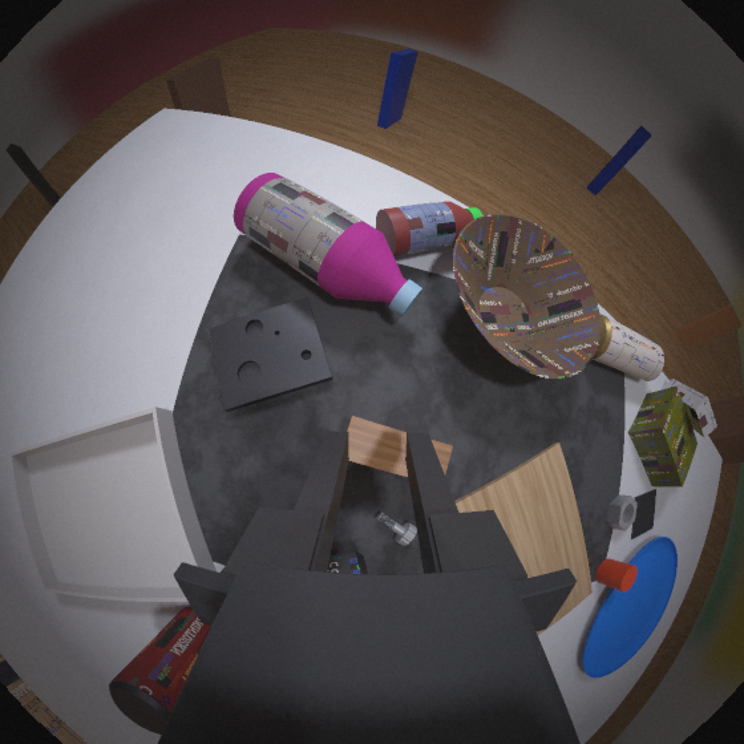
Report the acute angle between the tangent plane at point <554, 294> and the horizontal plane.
50 deg

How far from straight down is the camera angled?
15 deg

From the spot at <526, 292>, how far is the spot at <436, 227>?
12.4 cm

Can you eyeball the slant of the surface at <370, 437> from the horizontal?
0 deg

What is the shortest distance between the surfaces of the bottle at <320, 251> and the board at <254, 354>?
1.4 cm

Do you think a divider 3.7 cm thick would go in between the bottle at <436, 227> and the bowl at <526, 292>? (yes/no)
no

